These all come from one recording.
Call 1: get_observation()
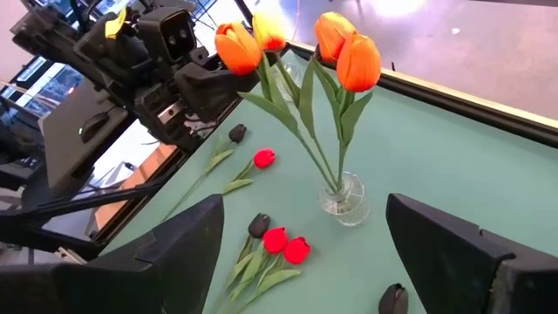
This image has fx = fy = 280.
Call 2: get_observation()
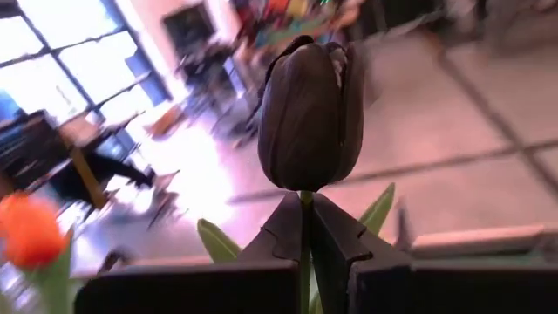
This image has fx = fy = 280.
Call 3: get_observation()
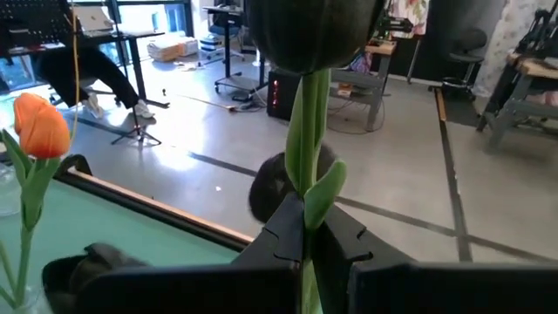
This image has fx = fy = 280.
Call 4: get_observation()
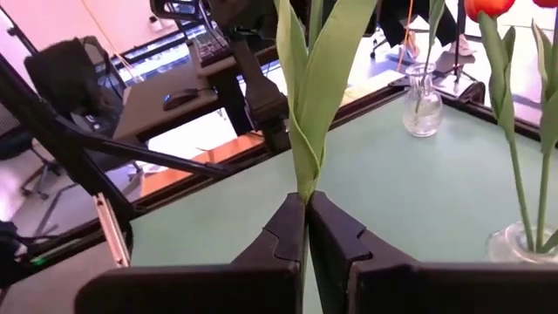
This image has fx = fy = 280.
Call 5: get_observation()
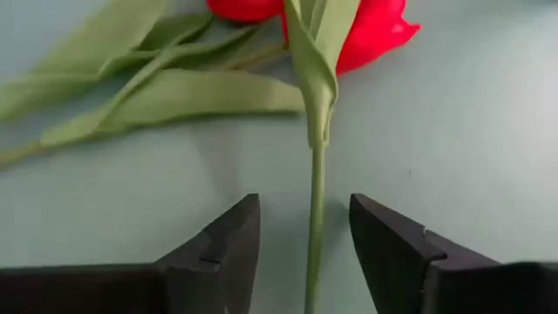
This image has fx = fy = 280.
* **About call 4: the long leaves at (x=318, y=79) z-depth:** 106 mm
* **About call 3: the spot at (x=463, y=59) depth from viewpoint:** 4532 mm
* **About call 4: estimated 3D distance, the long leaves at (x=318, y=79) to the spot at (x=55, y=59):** 2353 mm
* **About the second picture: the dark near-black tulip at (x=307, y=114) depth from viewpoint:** 85 mm
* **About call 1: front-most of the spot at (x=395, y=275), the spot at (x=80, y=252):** the spot at (x=395, y=275)
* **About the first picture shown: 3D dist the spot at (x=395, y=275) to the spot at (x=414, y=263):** 352 mm
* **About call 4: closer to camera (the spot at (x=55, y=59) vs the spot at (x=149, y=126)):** the spot at (x=149, y=126)
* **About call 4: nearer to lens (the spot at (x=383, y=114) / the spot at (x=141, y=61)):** the spot at (x=383, y=114)
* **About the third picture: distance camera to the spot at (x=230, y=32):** 4085 mm
